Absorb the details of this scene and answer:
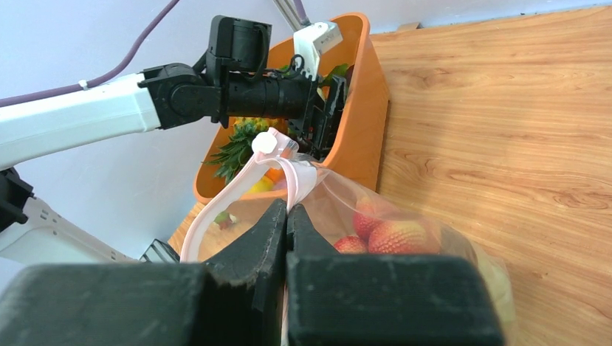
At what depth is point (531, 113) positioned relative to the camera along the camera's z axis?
452 millimetres

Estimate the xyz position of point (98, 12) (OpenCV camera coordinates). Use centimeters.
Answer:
(-42.4, -32.8, 63.0)

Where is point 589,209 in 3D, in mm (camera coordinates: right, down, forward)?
(314, 40, 352)

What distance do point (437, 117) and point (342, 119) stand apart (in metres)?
0.223

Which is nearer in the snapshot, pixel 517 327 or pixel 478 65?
pixel 517 327

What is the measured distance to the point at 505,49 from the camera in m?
0.543

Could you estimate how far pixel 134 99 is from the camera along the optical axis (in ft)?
1.089

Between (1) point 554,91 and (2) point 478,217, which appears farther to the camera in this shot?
(1) point 554,91

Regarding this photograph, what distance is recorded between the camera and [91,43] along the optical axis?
634 millimetres

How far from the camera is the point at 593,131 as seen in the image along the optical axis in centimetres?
39.5

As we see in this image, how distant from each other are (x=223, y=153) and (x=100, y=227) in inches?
16.09

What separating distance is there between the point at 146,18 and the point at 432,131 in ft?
2.131

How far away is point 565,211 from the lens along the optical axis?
36.3 centimetres

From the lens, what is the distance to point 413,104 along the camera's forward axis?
0.588 meters

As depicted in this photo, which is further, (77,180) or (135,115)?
(77,180)

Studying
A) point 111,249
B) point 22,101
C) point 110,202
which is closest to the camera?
point 22,101

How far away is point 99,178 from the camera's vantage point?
69.6 cm

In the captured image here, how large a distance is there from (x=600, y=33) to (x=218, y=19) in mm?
543

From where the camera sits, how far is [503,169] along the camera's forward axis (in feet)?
1.410

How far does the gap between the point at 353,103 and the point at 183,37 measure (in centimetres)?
54.0

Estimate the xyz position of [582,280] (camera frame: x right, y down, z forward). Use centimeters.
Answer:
(28.0, 10.9, 32.3)

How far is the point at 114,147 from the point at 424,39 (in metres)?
0.724

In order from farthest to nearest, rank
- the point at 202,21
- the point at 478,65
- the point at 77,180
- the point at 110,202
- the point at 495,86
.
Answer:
the point at 202,21, the point at 110,202, the point at 77,180, the point at 478,65, the point at 495,86
